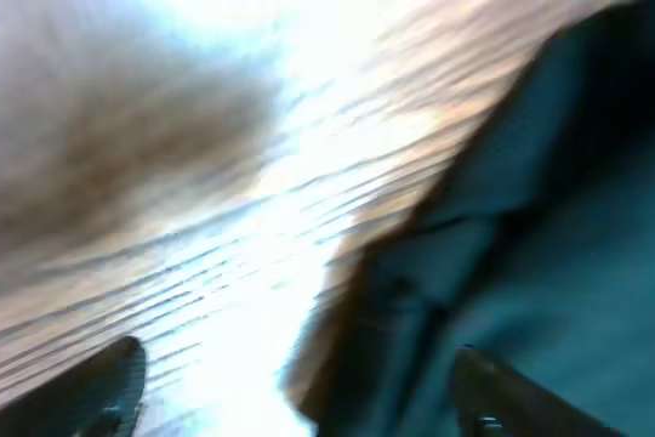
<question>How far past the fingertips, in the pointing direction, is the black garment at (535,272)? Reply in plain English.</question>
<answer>The forward distance from the fingertips along the approach axis to the black garment at (535,272) is 2.0 inches.</answer>
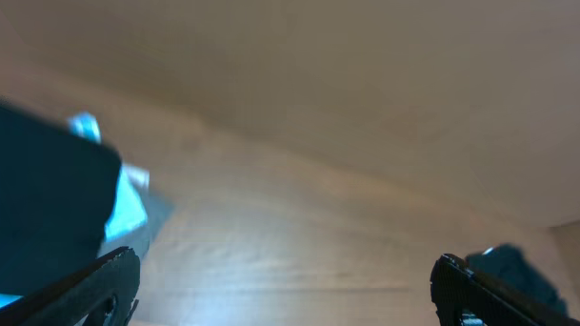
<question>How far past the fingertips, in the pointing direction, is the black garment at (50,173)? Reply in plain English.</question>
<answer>The forward distance from the fingertips along the approach axis to the black garment at (50,173) is 9.6 inches.</answer>
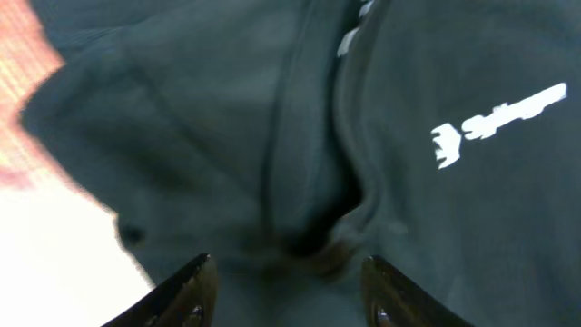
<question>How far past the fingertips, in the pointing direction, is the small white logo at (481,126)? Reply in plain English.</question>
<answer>The forward distance from the fingertips along the approach axis to the small white logo at (481,126) is 3.4 inches.</answer>
